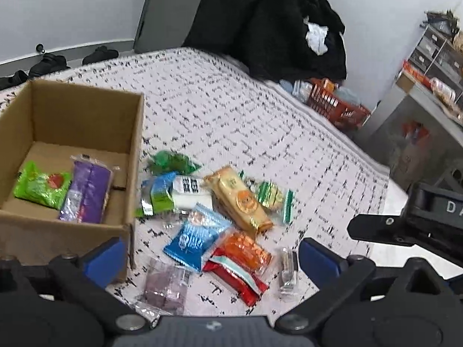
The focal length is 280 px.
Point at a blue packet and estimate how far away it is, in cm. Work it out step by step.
Location: (199, 232)
Endpoints: (182, 226), (210, 246)
Apparent size = √((210 − 182)² + (246 − 226)²) = 34 px
Physical size ≈ 3.6 cm
Distance = focal length × physical size ÷ apparent size = 280 × 3.6 ÷ 34 = 29.6 cm
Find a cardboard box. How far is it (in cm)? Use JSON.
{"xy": [51, 122], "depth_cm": 31.3}
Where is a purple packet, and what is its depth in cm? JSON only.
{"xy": [84, 203], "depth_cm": 25.0}
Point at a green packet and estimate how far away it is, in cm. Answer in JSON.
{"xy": [37, 186], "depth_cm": 25.9}
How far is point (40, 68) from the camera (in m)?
1.06
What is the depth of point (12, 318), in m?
0.05
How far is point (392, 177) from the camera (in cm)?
80.5
